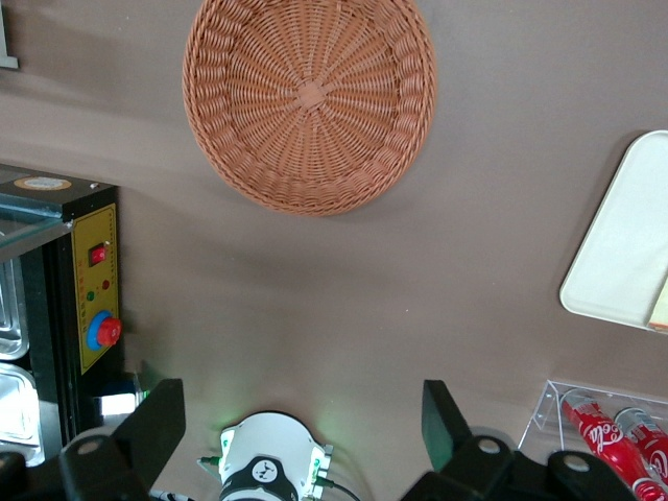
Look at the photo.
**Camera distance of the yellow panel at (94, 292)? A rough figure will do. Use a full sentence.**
The yellow panel at (94, 292) sits 22 in from the camera.

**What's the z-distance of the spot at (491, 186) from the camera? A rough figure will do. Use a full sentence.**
The depth of the spot at (491, 186) is 21 in.

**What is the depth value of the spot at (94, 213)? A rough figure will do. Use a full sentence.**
Seen from the camera, the spot at (94, 213) lies at a depth of 21 in.

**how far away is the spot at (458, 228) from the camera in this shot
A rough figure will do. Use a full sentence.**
The depth of the spot at (458, 228) is 22 in.

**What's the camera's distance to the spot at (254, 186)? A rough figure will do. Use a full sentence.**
The spot at (254, 186) is at a depth of 20 in.

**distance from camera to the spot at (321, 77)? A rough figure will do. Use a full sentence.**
The spot at (321, 77) is at a depth of 20 in.

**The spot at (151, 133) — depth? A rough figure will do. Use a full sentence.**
In this image, the depth of the spot at (151, 133) is roughly 22 in.

